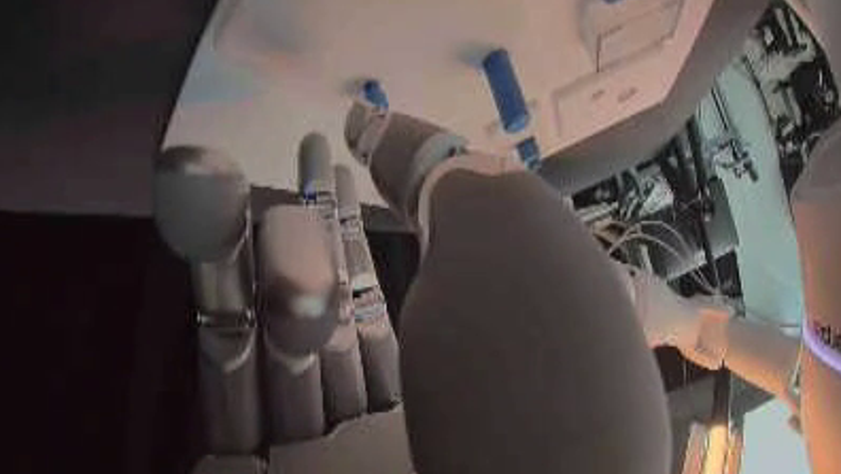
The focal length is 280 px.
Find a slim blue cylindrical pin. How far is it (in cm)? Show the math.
Location: (512, 109)
Edge pixels: (492, 51), (520, 131)
Apparent size = √((520 - 492)² + (131 - 51)²) = 85 px
True size ≈ 4.2 cm
Distance = focal length × true size / apparent size = 280 × 4.2 / 85 = 13.8 cm
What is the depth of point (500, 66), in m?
0.146
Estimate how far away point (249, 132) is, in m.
0.154
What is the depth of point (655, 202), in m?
1.219
